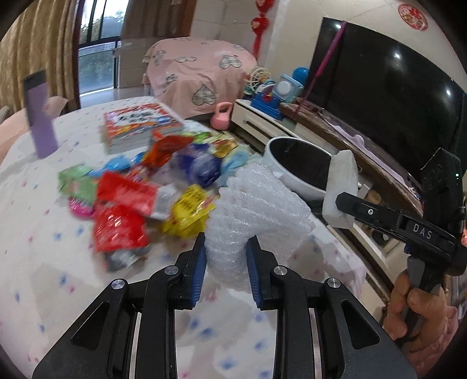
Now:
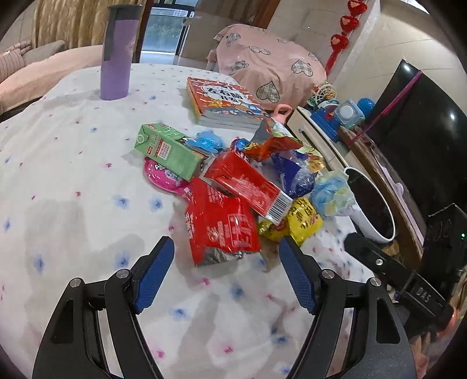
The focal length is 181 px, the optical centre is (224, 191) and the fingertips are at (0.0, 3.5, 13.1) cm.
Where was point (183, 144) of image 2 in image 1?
[86, 177]
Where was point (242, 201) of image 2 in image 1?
[123, 207]
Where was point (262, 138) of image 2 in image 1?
[154, 146]
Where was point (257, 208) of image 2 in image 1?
[138, 209]
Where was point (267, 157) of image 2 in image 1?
[168, 160]
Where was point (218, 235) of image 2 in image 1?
[103, 240]
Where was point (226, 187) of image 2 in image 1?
[109, 201]
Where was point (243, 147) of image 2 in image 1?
[139, 161]
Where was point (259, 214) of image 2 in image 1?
[143, 213]
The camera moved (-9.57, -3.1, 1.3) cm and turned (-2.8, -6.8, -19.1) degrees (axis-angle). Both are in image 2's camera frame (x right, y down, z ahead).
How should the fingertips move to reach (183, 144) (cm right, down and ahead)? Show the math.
Match in image 1: (86, 177)
Lens distortion: too large to triangulate
Estimated depth ≈ 18.5 cm
Right of the camera ≈ -4.4 cm
Down from the camera ≈ -5.0 cm
Offset = (right, down, depth) − fingertips = (-4.4, -5.0, 18.5) − (0.0, 3.5, 13.1) = (-4.4, -8.5, 5.4) cm
Would the fingertips close on that exact spot? no
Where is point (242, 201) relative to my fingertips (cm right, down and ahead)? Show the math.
Match in image 1: (123, 207)
Lens distortion: too large to triangulate
Estimated depth ≈ 15.5 cm
Right of the camera = (x − centre x) × depth ÷ focal length = (242 − 224) × 15.5 ÷ 181 = 1.5 cm
Down from the camera = (y − centre y) × depth ÷ focal length = (201 − 191) × 15.5 ÷ 181 = 0.9 cm
Offset = (right, down, depth) − fingertips = (1.5, 0.9, 15.5) − (0.0, 3.5, 13.1) = (1.5, -2.6, 2.4) cm
Would the fingertips close on that exact spot? no
